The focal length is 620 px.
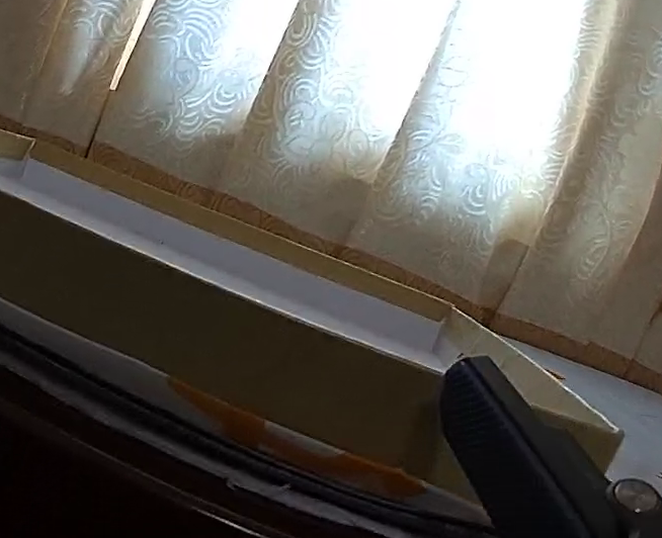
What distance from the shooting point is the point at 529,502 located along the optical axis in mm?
90

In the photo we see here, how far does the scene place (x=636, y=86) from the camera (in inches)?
22.34

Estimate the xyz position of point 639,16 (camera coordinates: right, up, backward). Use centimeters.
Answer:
(34.1, 24.3, -56.7)

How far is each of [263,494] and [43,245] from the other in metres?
0.07

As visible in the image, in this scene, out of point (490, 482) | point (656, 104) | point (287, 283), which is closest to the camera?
point (490, 482)

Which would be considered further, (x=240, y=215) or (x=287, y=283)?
(x=240, y=215)

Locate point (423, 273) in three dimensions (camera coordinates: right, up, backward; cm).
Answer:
(9.1, -0.6, -60.8)

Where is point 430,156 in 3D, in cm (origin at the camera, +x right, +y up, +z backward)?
(9.8, 10.5, -59.5)

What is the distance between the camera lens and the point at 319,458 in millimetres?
114

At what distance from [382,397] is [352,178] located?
0.50 m

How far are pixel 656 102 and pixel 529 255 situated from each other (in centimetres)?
20.7

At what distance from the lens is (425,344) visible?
0.34 m

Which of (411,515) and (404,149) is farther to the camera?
(404,149)

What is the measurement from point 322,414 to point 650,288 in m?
0.58

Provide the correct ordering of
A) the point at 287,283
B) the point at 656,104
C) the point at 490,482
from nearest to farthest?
the point at 490,482 → the point at 287,283 → the point at 656,104

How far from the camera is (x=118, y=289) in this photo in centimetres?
11.5

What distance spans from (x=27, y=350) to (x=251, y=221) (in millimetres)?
516

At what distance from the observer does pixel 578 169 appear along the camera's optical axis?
0.58 metres

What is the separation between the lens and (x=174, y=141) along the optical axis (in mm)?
612

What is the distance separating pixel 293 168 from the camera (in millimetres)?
608

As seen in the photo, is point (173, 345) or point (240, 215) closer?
point (173, 345)

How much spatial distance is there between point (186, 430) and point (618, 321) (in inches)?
23.00

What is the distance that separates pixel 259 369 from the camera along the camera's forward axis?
0.12 meters
